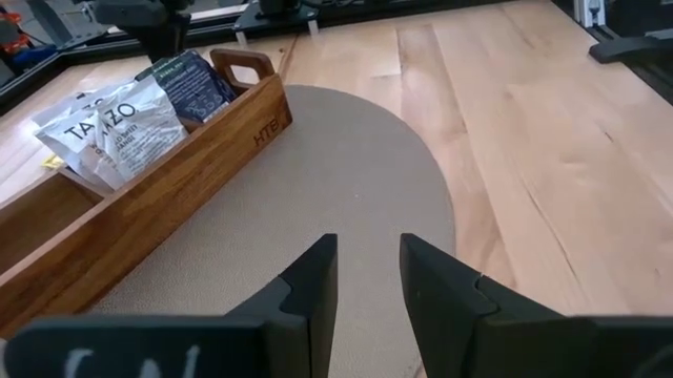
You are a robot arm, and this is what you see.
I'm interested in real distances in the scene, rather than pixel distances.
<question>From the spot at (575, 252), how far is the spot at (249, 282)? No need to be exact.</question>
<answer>about 7 inches</answer>
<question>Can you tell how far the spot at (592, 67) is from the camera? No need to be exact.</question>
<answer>about 12 inches</answer>
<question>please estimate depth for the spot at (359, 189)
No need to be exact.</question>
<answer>about 10 inches</answer>
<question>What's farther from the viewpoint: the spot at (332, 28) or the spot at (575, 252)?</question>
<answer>the spot at (332, 28)</answer>
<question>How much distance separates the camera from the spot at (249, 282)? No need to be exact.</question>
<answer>about 8 inches</answer>
